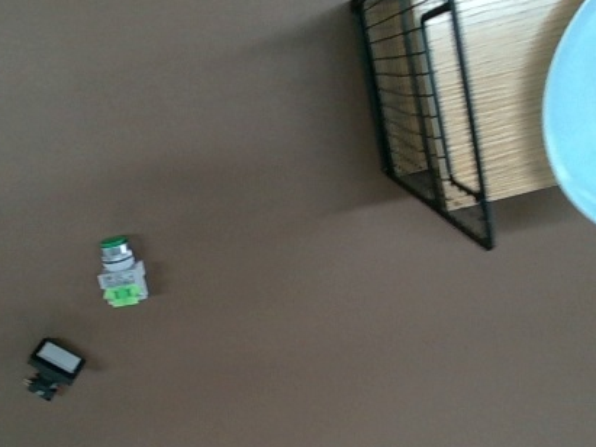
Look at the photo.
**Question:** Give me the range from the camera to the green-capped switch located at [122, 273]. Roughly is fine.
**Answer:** Somewhere near 52 centimeters.

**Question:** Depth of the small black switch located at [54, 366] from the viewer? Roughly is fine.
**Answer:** 54 centimeters from the camera.

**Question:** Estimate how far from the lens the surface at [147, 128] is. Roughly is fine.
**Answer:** Roughly 52 centimeters from the viewpoint.

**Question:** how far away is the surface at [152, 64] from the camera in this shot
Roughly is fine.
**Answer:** 50 centimeters, roughly.

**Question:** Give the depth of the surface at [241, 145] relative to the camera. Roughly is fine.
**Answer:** About 53 centimeters.

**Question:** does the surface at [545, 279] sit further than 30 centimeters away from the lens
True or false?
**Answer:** True.

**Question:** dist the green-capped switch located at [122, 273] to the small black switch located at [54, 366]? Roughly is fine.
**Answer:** The distance is about 12 centimeters.

